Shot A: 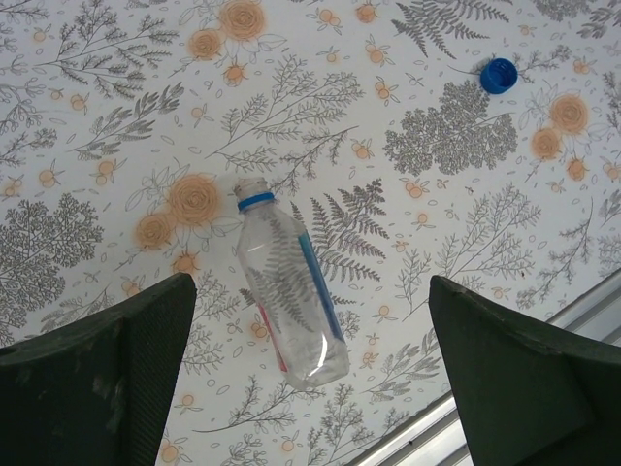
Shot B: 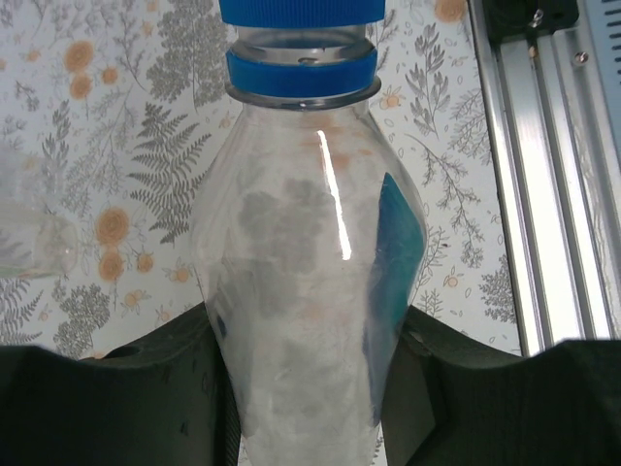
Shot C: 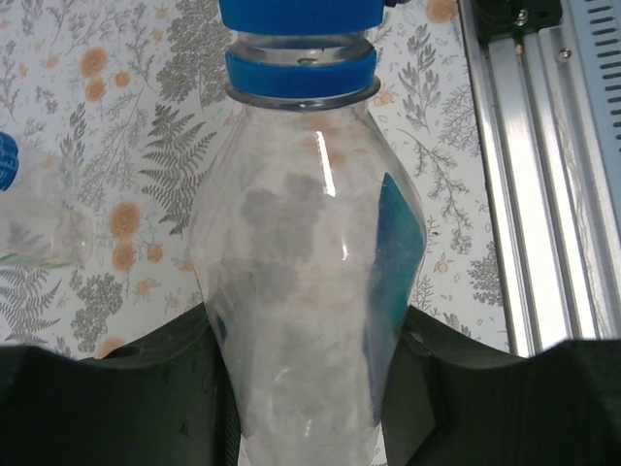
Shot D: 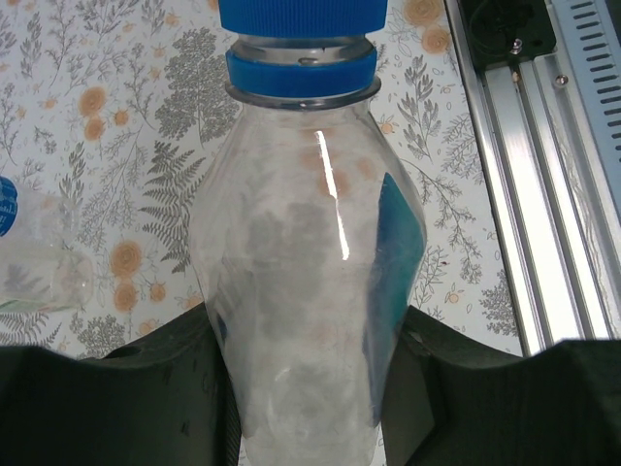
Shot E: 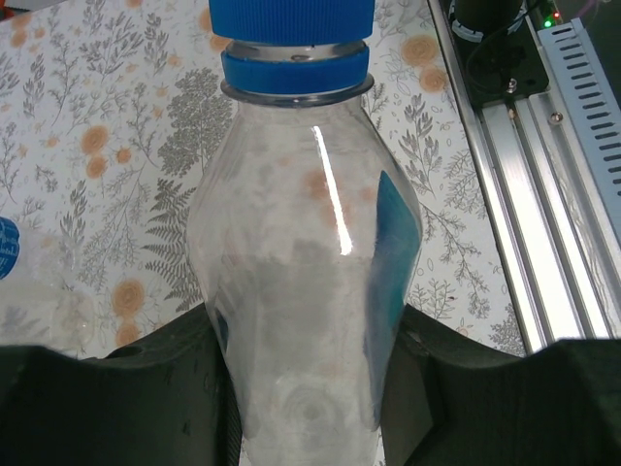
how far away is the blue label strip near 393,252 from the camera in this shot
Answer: 8.0cm
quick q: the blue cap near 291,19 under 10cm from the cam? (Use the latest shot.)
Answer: yes
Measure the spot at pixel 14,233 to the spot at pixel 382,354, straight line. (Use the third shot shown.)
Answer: 40.5cm
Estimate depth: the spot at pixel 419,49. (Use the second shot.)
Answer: 35.2cm
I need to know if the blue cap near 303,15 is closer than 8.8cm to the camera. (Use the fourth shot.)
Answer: yes
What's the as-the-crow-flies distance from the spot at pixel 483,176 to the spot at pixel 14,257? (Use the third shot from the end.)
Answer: 44.4cm
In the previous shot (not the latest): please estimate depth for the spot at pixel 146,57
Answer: 46.8cm
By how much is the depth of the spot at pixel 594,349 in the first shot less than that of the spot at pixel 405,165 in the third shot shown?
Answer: 27.5cm
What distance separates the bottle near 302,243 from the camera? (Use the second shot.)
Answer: 7.4cm
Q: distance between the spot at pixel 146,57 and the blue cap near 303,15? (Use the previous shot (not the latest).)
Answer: 49.0cm
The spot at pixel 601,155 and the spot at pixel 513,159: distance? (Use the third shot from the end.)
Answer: 6.7cm
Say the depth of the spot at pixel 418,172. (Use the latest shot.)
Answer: 36.8cm
